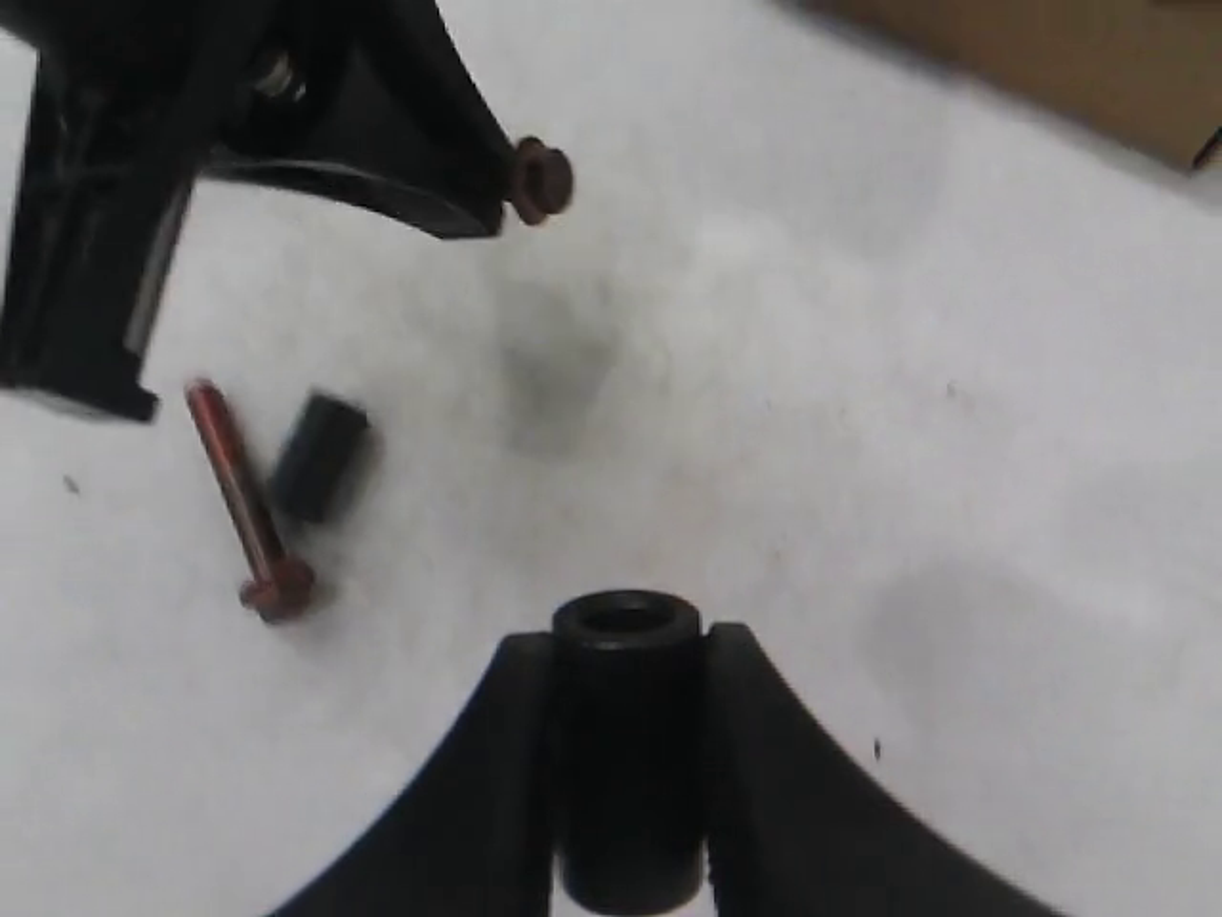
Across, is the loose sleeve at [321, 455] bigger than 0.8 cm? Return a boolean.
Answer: True
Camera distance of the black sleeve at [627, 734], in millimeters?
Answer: The camera is separated from the black sleeve at [627, 734] by 104 mm.
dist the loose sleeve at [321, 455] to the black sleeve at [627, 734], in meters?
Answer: Straight-line distance, the loose sleeve at [321, 455] to the black sleeve at [627, 734]: 0.150 m.
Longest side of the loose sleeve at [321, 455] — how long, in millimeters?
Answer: Lengthwise, the loose sleeve at [321, 455] comes in at around 34 mm.
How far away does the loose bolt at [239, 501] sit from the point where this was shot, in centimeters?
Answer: In camera coordinates, the loose bolt at [239, 501] has a depth of 23.1 cm.
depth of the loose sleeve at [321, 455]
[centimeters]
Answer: The loose sleeve at [321, 455] is at a depth of 23.2 cm.
